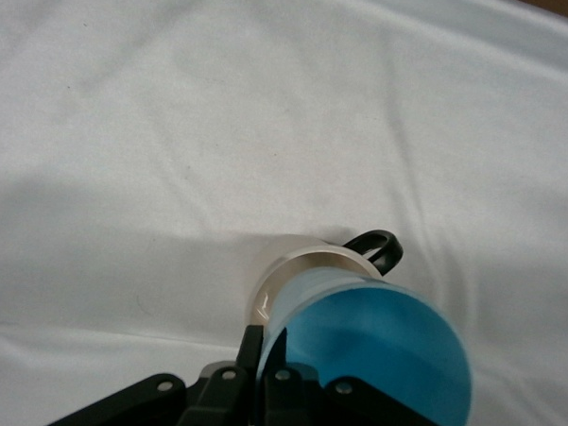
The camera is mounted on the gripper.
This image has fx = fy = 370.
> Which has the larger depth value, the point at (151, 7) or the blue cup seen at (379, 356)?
The point at (151, 7)
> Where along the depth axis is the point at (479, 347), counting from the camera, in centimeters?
33.7 centimeters
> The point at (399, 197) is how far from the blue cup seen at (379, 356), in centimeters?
17.1 centimeters
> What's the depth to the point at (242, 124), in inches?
11.6 inches
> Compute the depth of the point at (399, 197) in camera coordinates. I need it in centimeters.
31.7 centimeters
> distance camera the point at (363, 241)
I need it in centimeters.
30.0 centimeters
